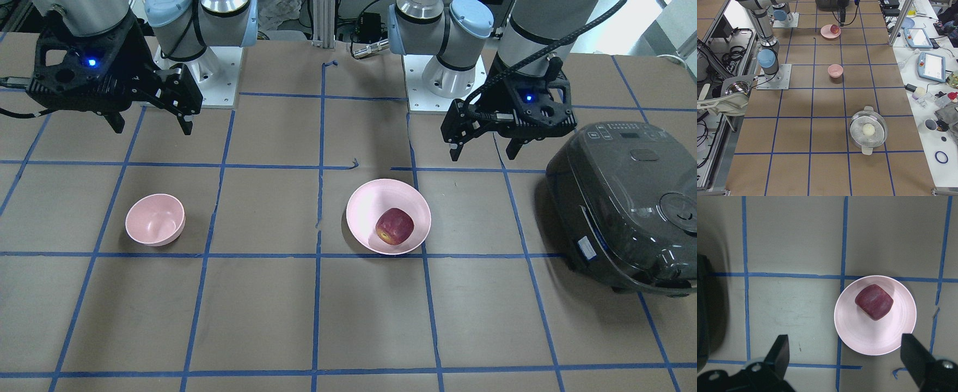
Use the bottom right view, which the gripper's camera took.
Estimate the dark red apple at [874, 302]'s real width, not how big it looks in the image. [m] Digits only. 0.074
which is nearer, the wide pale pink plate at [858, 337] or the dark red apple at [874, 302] dark red apple
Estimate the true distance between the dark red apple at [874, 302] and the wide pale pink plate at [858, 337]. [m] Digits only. 0.128
